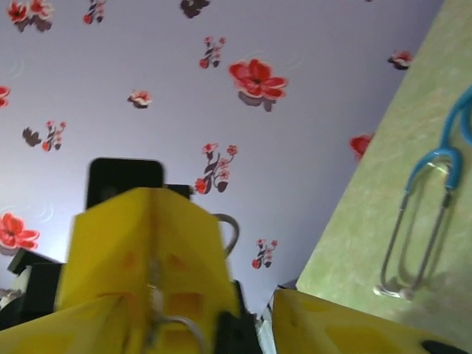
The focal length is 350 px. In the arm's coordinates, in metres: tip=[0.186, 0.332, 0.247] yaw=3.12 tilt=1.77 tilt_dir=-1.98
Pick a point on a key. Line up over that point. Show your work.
Key: at (155, 285)
Where the gripper would land: (199, 308)
Offset right in the picture ~ 0.002 m
Offset up in the picture ~ -0.003 m
Picture right, in the arm's axes = (cos(yaw), sin(yaw)) = (cos(3.12), sin(3.12)) = (-1.000, 0.022)
Picture up, in the arm's axes = (-sin(yaw), cos(yaw)) = (-0.022, -1.000)
Move = offset right * picture right + offset up * picture up = 0.002 * (-1.000, 0.022) + (-0.003) * (-0.022, -1.000) = (-0.002, 0.003) m
Goal = tip + move = (0.186, 0.332) + (-0.002, 0.003) = (0.184, 0.335) m
Distance to move = sqrt((-0.002)**2 + 0.003**2) = 0.004 m
Lined up already (within 0.02 m)? 0.004 < 0.02, so yes
